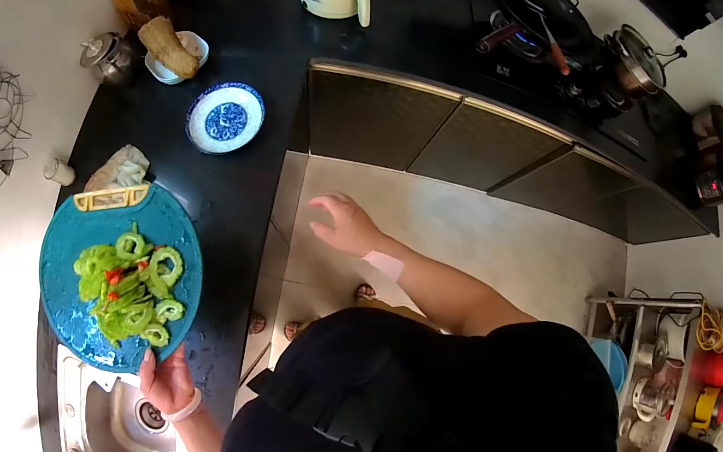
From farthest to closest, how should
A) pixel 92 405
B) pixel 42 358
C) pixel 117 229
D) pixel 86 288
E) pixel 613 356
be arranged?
pixel 613 356
pixel 92 405
pixel 42 358
pixel 117 229
pixel 86 288

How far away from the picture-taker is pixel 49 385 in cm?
47.7

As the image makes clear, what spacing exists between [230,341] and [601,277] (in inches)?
70.14

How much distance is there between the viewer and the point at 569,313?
4.509ft

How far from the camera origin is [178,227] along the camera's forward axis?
0.392 metres

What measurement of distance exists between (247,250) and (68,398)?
1.978 ft

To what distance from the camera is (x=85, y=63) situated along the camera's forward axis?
54.2 cm

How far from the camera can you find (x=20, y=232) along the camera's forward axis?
0.485 meters

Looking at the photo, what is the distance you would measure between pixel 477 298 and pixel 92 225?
1.796 ft

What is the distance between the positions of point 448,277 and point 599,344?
136.7 cm

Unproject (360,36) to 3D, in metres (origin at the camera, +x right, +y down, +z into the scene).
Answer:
(0.012, -0.486, 0.762)

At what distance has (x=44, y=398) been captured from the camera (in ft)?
1.524

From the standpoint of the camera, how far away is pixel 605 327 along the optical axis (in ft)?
4.289

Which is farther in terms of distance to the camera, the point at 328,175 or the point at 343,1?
the point at 328,175

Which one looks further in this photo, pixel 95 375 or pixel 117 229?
pixel 95 375

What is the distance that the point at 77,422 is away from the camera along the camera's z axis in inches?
19.01

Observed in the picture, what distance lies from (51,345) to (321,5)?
105.5 cm

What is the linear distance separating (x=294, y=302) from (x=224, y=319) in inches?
26.92

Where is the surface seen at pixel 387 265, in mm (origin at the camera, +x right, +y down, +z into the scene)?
(36, 53, 461)

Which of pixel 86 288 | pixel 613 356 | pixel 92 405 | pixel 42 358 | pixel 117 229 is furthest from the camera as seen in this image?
pixel 613 356

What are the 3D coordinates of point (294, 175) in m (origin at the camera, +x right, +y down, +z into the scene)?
(-0.271, -0.211, 1.359)

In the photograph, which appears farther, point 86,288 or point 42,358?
point 42,358

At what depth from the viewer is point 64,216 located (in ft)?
1.180
